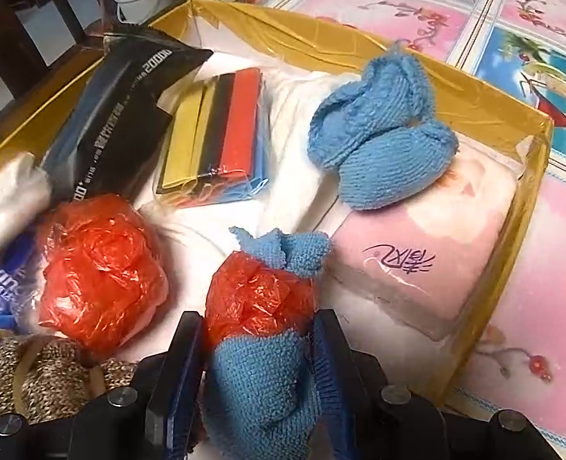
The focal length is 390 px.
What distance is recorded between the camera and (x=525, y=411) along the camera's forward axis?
12.0 cm

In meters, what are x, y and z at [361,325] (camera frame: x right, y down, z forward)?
(0.030, 0.036, 0.145)

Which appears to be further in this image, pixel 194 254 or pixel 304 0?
pixel 304 0

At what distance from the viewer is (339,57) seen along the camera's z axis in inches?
7.74

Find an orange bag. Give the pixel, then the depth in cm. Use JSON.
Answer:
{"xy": [257, 302], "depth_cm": 11.2}

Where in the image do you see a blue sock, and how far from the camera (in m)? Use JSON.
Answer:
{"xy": [261, 397], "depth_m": 0.101}

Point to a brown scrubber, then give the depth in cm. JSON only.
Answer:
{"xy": [46, 381], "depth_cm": 10.2}

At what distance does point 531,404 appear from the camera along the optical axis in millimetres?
121

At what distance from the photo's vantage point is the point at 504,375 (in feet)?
0.425

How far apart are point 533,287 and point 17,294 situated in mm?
227

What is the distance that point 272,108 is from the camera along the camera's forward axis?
0.186 meters

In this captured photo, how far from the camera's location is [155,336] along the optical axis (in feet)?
0.495

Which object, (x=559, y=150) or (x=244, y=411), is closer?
(x=244, y=411)

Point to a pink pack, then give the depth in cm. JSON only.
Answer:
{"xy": [430, 249], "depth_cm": 13.3}

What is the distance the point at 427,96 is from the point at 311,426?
0.387 ft

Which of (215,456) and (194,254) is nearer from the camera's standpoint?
(215,456)

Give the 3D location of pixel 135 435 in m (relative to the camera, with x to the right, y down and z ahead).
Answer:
(-0.030, 0.043, 0.071)

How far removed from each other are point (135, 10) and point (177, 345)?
1878 millimetres

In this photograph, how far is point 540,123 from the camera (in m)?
0.144

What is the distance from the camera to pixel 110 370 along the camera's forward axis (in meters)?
0.121

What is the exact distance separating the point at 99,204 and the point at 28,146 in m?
0.086

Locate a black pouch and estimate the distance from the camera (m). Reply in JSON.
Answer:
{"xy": [117, 116], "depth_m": 0.175}

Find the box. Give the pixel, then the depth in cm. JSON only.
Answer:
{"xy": [529, 166], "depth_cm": 14.1}
